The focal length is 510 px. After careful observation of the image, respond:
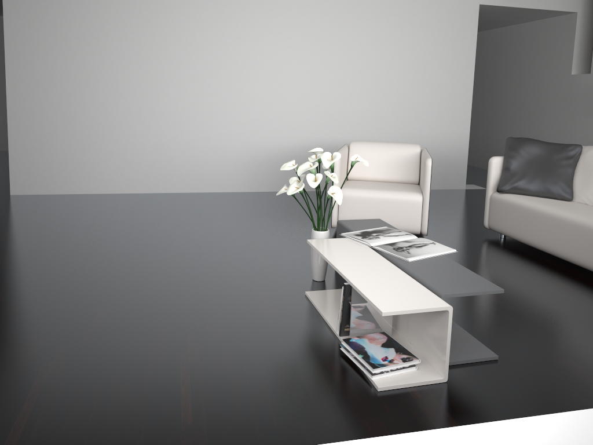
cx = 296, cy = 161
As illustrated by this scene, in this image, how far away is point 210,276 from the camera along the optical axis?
3093mm

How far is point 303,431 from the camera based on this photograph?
1688mm

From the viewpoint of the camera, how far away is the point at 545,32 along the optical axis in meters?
7.04

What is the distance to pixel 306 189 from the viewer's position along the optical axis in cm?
595

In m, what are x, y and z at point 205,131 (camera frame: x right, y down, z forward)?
(-1.00, -0.32, 5.59)

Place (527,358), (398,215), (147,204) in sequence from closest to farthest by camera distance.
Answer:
(527,358)
(398,215)
(147,204)

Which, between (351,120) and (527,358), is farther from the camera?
(351,120)

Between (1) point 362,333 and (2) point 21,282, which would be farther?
(2) point 21,282

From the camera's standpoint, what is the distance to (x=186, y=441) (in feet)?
5.31

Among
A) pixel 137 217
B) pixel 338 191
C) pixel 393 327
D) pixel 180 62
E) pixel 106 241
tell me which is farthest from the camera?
pixel 180 62

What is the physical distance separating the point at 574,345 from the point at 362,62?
410 centimetres

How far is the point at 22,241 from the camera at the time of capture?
144 inches

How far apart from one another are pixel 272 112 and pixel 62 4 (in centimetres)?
239

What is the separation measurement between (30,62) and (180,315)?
375cm

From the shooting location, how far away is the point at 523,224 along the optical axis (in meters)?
3.78

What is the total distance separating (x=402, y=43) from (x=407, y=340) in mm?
4358

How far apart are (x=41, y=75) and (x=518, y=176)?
4.57m

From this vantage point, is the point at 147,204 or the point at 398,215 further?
the point at 147,204

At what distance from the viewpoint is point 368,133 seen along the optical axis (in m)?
6.03

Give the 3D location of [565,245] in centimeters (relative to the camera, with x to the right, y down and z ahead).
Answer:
(179, 56, 340)

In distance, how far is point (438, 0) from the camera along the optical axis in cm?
602

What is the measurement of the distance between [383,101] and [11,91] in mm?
3985

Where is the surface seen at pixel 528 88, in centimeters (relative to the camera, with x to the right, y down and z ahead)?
(335, -104, 737)
